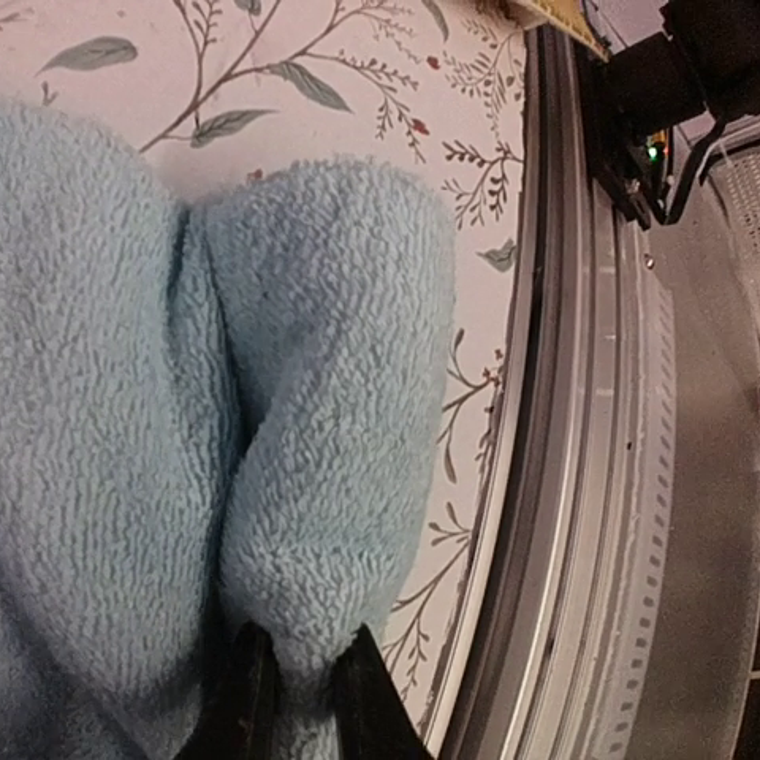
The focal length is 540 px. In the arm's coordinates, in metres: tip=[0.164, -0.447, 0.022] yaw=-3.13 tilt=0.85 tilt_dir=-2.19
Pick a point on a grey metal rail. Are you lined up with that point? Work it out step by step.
Grey metal rail: at (592, 475)
Going straight down, the gripper lands at: (304, 645)
Error right in the picture ~ 0.159 m
Error up in the picture ~ 0.030 m
Picture right, in the arm's axes = (cos(yaw), sin(yaw)) = (cos(-3.13), sin(-3.13)) = (-1.000, -0.012)
Picture up, in the arm's axes = (-sin(yaw), cos(yaw)) = (0.012, -1.000)
Move = error right * picture right + error up * picture up = 0.159 * (-1.000, -0.012) + 0.030 * (0.012, -1.000) = (-0.159, -0.032) m
New position = tip + move = (0.164, -0.447) + (-0.159, -0.032) = (0.005, -0.479) m
Length of the move = sqrt((-0.159)**2 + (-0.032)**2) = 0.162 m
Lined up (within 0.02 m)? 0.162 >= 0.02, so no
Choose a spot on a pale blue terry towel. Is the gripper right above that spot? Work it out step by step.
Pale blue terry towel: at (7, 396)
Going straight down, the gripper lands at: (304, 645)
Error right in the picture ~ -0.053 m
Error up in the picture ~ 0.044 m
Picture right, in the arm's axes = (cos(yaw), sin(yaw)) = (cos(-3.13), sin(-3.13)) = (-1.000, -0.012)
Picture up, in the arm's axes = (-sin(yaw), cos(yaw)) = (0.012, -1.000)
Move = error right * picture right + error up * picture up = -0.053 * (-1.000, -0.012) + 0.044 * (0.012, -1.000) = (0.054, -0.043) m
New position = tip + move = (0.164, -0.447) + (0.054, -0.043) = (0.218, -0.490) m
Length of the move = sqrt(0.054**2 + (-0.043)**2) = 0.069 m
Lined up (within 0.02 m)? 0.069 >= 0.02, so no
